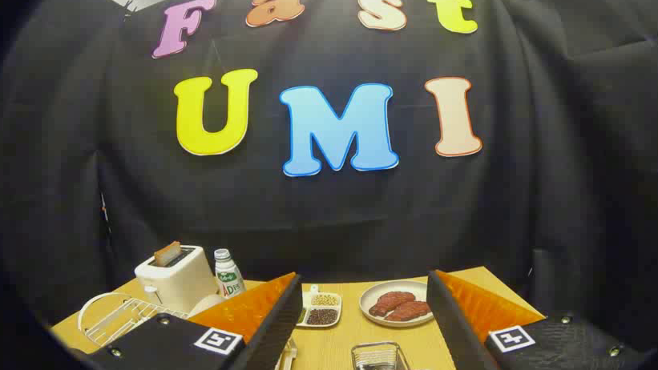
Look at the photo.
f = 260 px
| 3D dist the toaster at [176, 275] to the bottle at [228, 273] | 12cm |
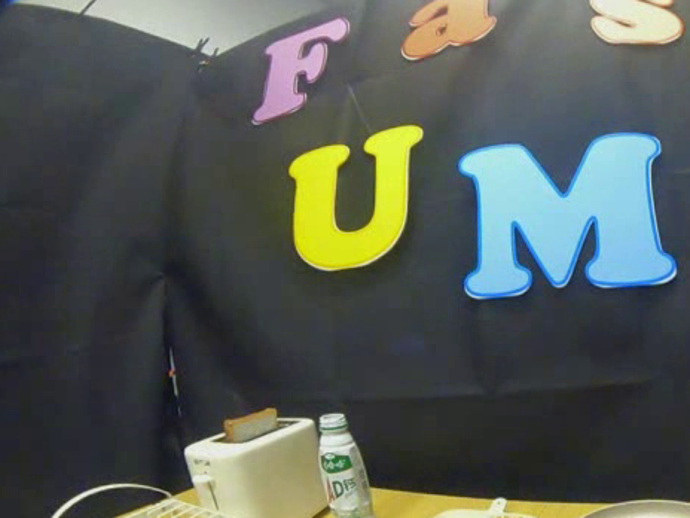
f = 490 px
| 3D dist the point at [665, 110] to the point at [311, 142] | 69cm |
